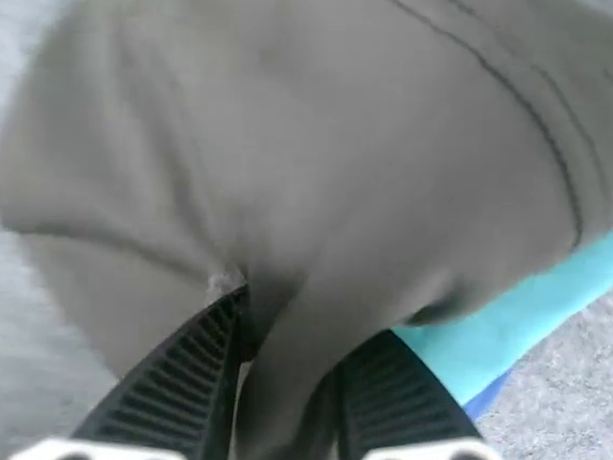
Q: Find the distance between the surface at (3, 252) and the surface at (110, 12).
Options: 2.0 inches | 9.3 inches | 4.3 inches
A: 4.3 inches
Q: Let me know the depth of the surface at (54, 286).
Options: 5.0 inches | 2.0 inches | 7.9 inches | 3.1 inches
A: 7.9 inches
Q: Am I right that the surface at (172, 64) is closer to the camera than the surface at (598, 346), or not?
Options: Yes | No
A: Yes
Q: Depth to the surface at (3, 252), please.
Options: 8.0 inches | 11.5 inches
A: 8.0 inches
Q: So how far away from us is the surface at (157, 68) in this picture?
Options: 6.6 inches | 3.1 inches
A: 6.6 inches
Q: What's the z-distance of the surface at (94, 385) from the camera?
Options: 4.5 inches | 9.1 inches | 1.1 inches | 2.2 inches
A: 9.1 inches
